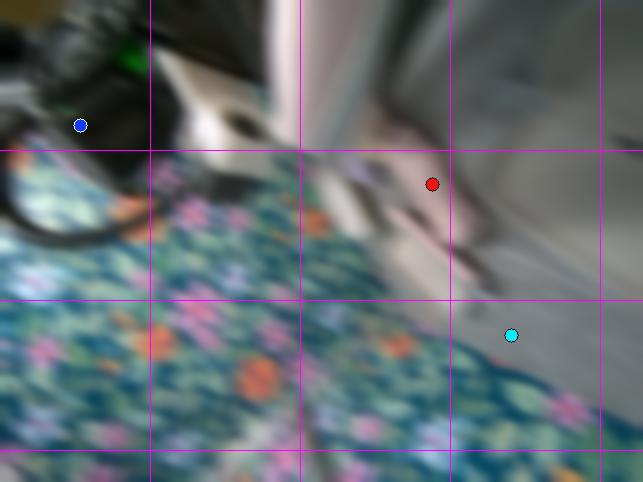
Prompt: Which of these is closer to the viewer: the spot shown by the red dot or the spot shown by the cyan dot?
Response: spot shown by the red dot

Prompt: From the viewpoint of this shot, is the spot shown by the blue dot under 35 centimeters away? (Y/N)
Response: Y

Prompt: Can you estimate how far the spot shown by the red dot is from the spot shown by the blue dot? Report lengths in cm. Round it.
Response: 33

